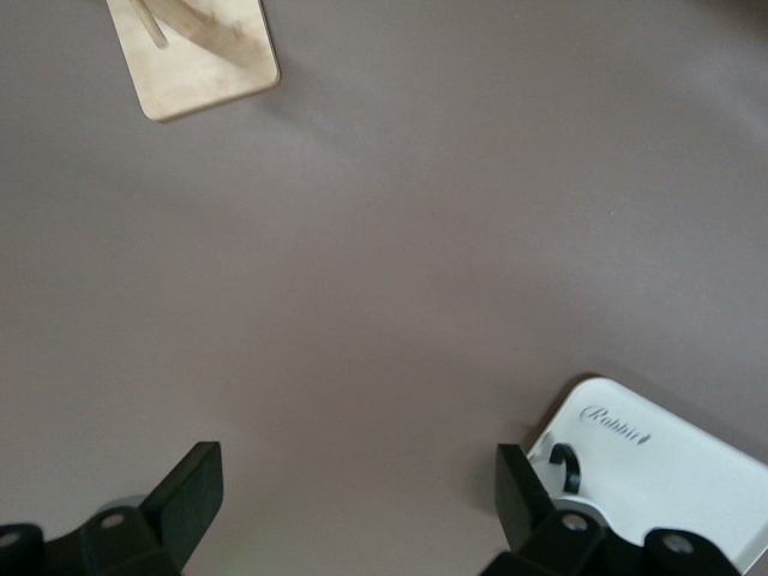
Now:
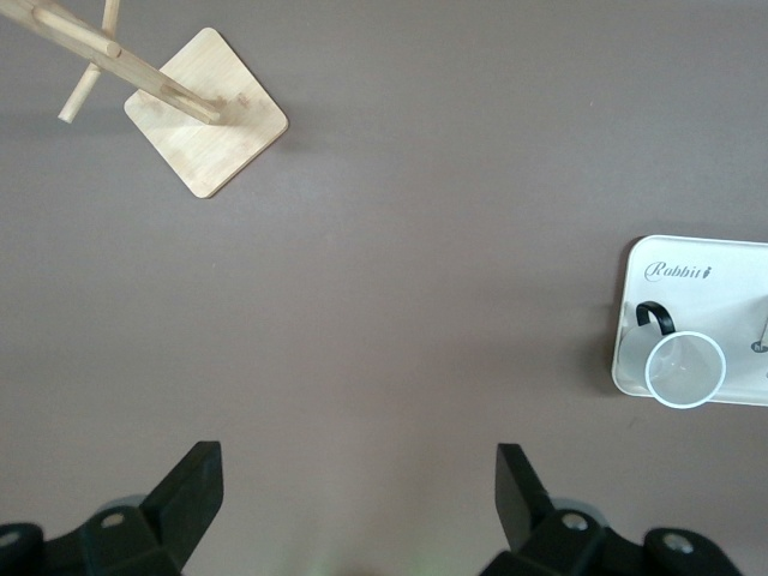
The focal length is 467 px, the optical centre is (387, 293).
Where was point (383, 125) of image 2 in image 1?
[381, 131]
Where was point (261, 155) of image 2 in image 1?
[235, 101]
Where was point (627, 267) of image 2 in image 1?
[567, 397]
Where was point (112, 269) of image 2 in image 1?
[21, 149]
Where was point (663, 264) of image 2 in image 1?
[604, 411]
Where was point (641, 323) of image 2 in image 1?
[553, 460]
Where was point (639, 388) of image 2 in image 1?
hidden
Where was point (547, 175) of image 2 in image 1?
[530, 267]
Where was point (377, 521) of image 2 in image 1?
hidden
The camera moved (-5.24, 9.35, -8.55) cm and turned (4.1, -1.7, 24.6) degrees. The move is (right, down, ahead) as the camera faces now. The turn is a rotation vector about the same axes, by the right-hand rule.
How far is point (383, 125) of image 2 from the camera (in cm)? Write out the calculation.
Match in image 1: (381, 131)
Lens distortion: small
Corrected for the turn = (381, 131) rotated by (-4.1, 1.7, -24.6) degrees = (336, 181)
Disparity in y = 181 − 125 = 56 px
Pixels from centre = 181 − 293 = -112 px
Depth = (focal length × move down − pixels from centre × move ahead) ÷ disparity = (467 × 9.35 − (-112) × (-8.55)) ÷ 56 = (4366.45 − 957.6) ÷ 56 = 3408.85 ÷ 56 = 60.9 cm
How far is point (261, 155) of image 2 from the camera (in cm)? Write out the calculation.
Match in image 1: (235, 101)
Lens distortion: small
Corrected for the turn = (235, 101) rotated by (-4.1, 1.7, -24.6) degrees = (196, 214)
Disparity in x = 196 − 261 = -65 px
Pixels from centre = 196 − 387 = -191 px
Depth = (focal length × move right − pixels from centre × move ahead) ÷ disparity = (467 × (-5.24) − (-191) × (-8.55)) ÷ (-65) = (-2447.08 − 1633.05) ÷ (-65) = -4080.13 ÷ (-65) = 62.8 cm
